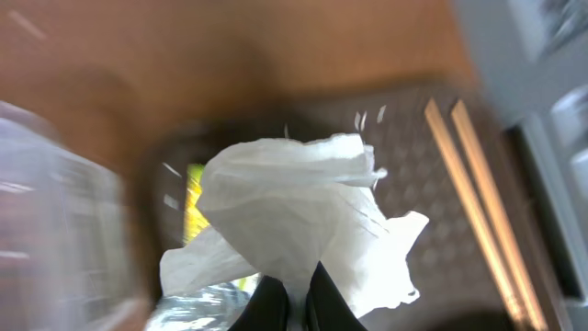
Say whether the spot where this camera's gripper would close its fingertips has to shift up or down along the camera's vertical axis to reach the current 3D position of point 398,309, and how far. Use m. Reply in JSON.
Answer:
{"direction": "down", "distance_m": 0.079}

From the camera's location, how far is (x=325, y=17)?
27.8 cm

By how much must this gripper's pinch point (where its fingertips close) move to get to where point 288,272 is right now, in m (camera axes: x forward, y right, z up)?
(-0.020, -0.001, 0.007)

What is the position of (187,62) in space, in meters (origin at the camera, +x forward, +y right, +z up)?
(0.252, -0.092, 0.087)

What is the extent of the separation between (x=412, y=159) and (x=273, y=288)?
216 millimetres

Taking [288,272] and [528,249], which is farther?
[528,249]

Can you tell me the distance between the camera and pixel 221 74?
254 millimetres

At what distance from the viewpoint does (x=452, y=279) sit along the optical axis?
0.792 feet

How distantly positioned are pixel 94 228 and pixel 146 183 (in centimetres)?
4.5

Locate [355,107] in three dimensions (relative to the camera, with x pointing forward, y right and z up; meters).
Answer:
(0.260, 0.051, 0.051)

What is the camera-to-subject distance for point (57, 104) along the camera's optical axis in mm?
232

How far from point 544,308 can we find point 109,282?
33.3 cm

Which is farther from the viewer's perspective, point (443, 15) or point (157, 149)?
point (443, 15)

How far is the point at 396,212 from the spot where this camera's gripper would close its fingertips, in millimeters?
173

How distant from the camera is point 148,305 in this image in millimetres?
212

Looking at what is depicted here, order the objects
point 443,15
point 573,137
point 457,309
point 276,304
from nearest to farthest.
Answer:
point 276,304 → point 573,137 → point 457,309 → point 443,15

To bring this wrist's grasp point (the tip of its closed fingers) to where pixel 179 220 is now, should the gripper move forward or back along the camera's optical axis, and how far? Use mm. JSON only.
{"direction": "forward", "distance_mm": 129}

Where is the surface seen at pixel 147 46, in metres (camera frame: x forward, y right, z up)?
(0.250, -0.126, 0.101)

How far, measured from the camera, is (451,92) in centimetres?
27.1

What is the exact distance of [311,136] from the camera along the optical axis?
250 mm

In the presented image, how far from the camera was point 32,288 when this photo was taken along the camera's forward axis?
18.2cm

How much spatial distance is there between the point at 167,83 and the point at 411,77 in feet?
0.709

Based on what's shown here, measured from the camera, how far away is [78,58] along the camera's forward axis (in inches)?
9.49

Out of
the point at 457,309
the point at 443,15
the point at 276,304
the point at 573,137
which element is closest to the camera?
the point at 276,304

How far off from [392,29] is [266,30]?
0.396 ft

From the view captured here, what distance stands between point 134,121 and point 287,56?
0.455ft

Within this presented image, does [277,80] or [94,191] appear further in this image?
[277,80]
